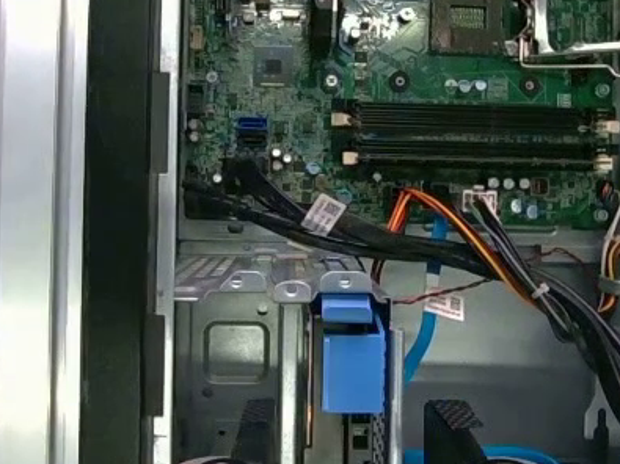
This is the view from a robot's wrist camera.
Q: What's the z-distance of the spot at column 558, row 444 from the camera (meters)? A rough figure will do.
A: 0.38 metres, roughly.
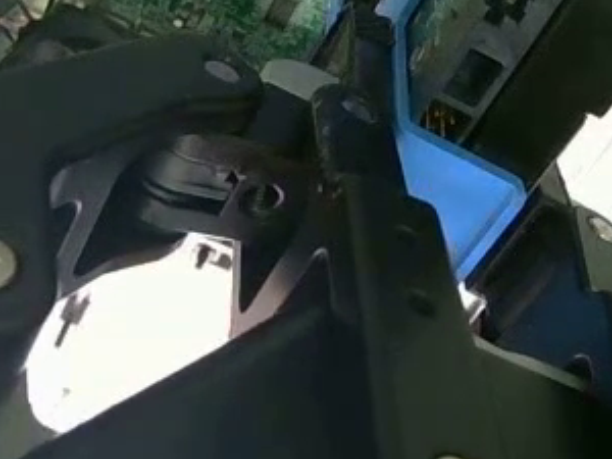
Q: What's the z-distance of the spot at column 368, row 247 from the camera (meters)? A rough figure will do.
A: 0.08 metres, roughly.
